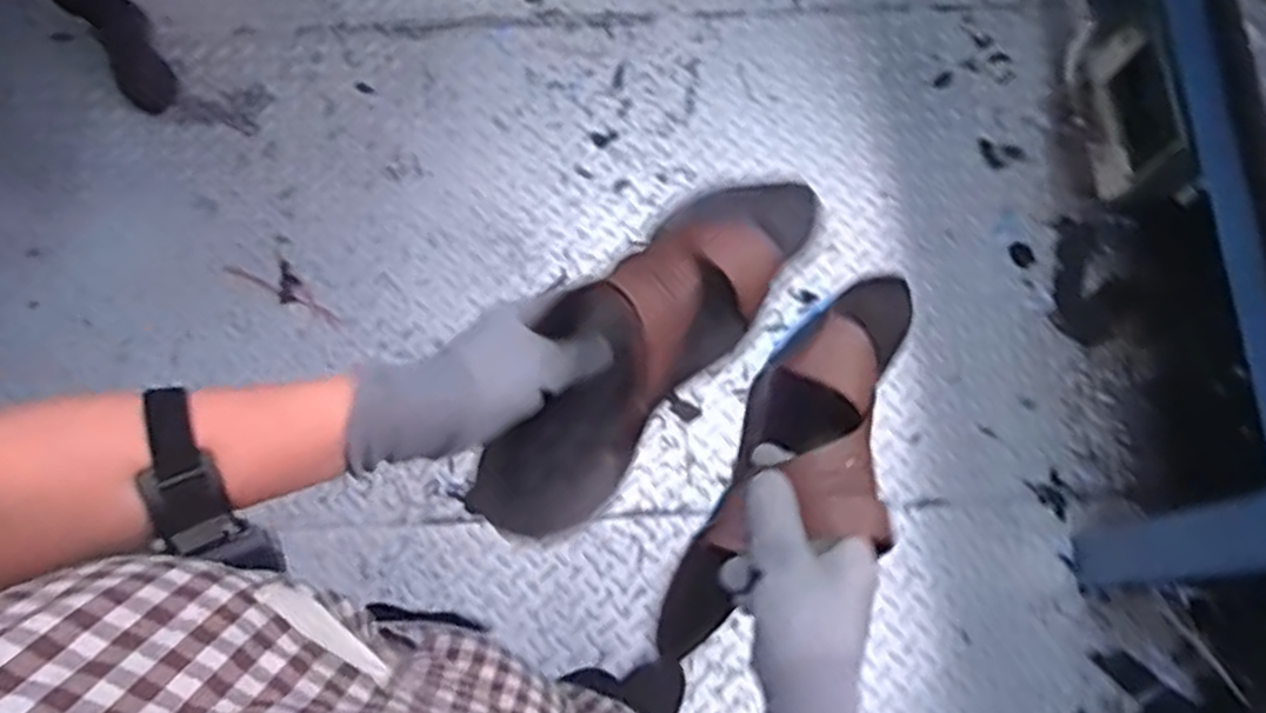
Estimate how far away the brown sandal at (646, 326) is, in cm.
55.8
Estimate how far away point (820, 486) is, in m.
0.53
